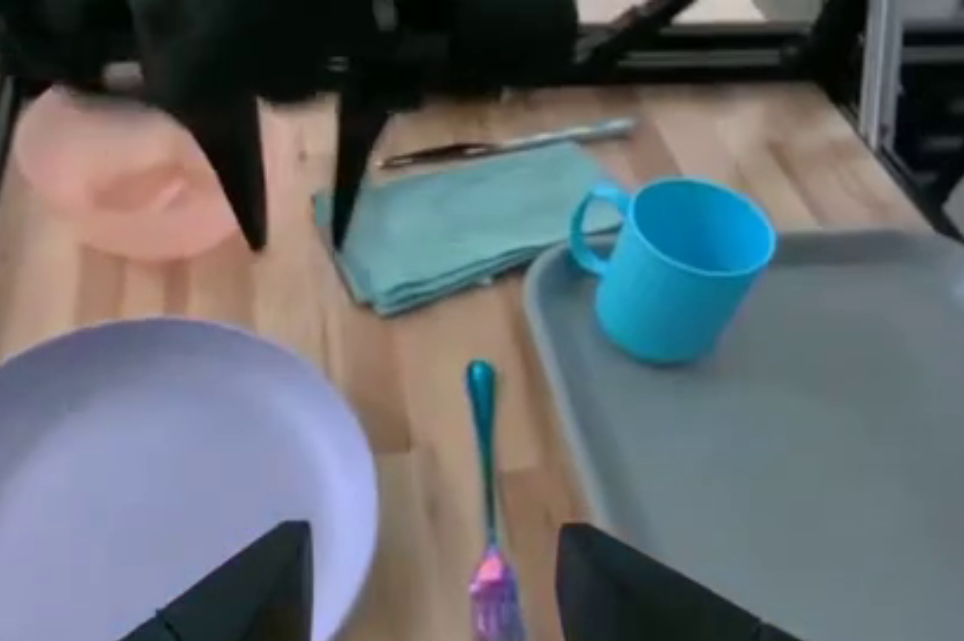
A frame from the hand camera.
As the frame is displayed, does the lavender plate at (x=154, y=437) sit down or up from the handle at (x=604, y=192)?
Down

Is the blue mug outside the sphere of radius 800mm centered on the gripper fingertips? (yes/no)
No

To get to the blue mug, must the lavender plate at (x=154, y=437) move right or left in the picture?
Right

